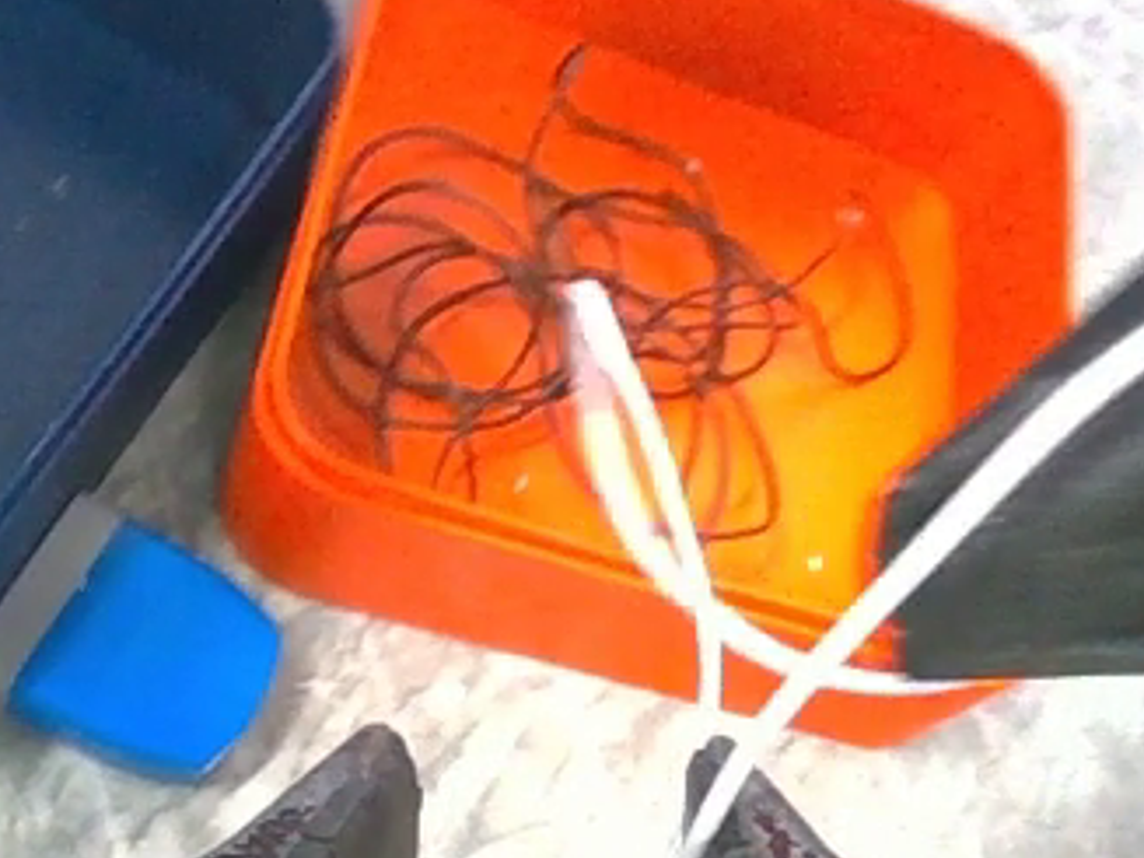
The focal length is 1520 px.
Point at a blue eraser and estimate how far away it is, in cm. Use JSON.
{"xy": [152, 663], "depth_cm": 29.5}
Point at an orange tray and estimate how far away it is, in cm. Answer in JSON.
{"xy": [834, 96], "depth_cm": 42.7}
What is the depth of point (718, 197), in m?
0.418
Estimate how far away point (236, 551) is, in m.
0.331
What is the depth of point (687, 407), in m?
0.389
